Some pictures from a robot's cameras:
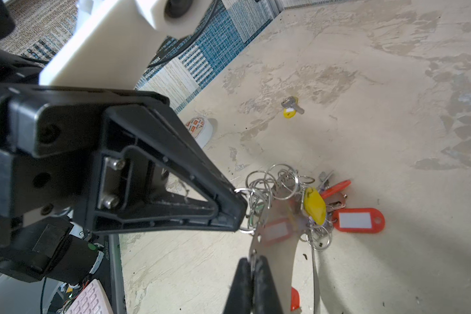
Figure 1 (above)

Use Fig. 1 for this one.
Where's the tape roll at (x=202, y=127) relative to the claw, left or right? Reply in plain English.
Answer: For the tape roll at (x=202, y=127), it's left.
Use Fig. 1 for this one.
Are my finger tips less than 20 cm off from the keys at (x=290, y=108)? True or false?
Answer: False
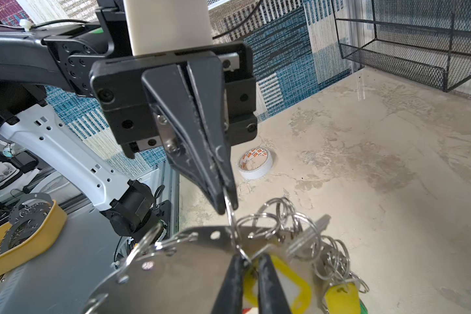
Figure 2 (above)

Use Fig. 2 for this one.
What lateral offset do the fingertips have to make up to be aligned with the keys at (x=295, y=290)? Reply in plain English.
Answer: Roughly 2 cm right.
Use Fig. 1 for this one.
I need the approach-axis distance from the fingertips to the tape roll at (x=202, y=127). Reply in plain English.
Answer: Looks like 37 cm.
